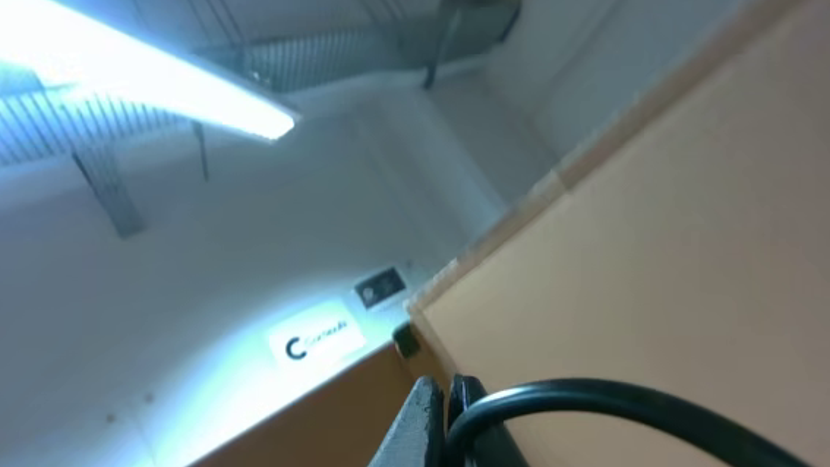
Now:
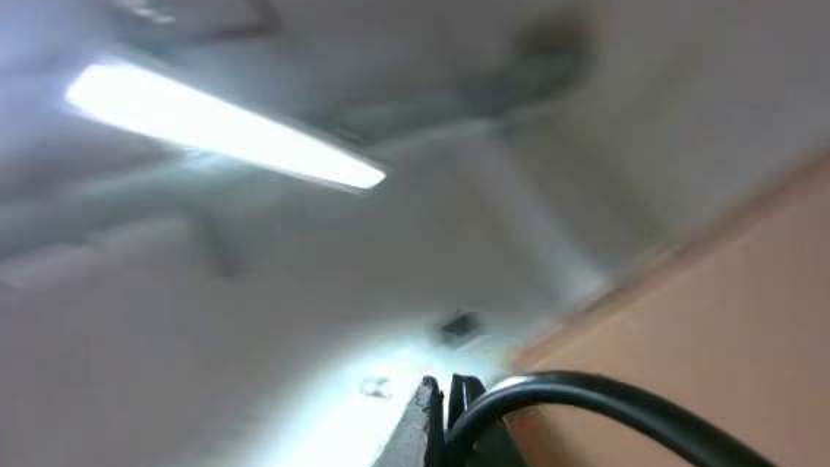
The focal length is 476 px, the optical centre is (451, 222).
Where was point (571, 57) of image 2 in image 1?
[497, 9]
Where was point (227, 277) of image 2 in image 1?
[122, 233]
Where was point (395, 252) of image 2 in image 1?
[313, 208]
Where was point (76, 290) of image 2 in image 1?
out of view
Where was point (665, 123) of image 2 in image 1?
[587, 81]
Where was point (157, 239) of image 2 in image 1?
[34, 191]
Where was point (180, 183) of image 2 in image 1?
[54, 125]
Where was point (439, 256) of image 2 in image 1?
[360, 213]
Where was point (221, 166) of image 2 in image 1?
[105, 106]
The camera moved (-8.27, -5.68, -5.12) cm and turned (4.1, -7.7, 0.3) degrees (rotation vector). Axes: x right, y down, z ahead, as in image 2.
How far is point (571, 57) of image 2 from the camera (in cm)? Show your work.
Same point in image 1: (497, 9)
Lens distortion: small
With the camera's turn undone = (497, 9) rotated by (-4.1, 7.7, -0.3) degrees = (559, 44)
Disparity in y = 44 - 57 = -13 px
Pixels from centre = 44 - 222 = -178 px
Depth = (focal length × move down - pixels from centre × move ahead) / disparity = (476 × (-5.68) - (-178) × (-5.12)) / (-13) = (-2703.68 - 911.36) / (-13) = -3615.04 / (-13) = 278.1 cm
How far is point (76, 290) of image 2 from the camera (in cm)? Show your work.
Same point in image 1: out of view, so can't triangulate
Estimated depth ≈ 227.5 cm
